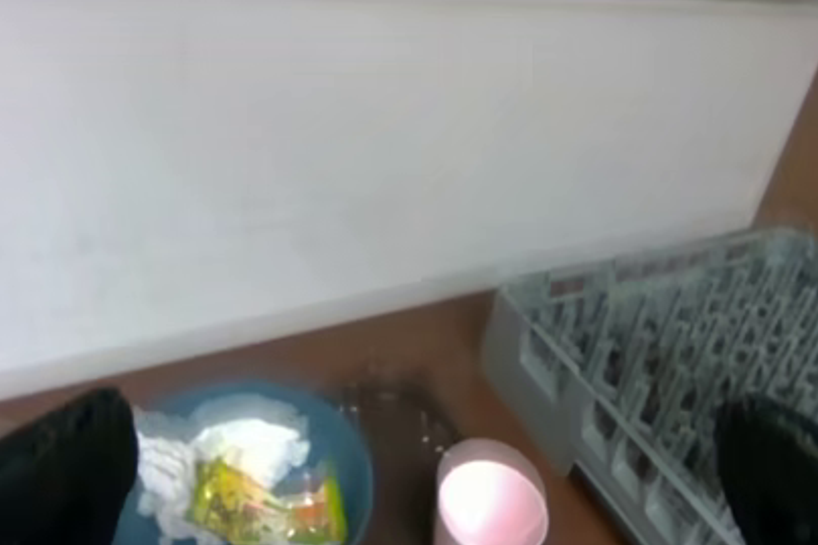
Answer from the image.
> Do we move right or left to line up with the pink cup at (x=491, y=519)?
right
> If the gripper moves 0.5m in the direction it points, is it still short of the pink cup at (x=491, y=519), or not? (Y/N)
N
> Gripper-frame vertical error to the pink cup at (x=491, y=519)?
0.350m down
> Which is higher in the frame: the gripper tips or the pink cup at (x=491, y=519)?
the gripper tips
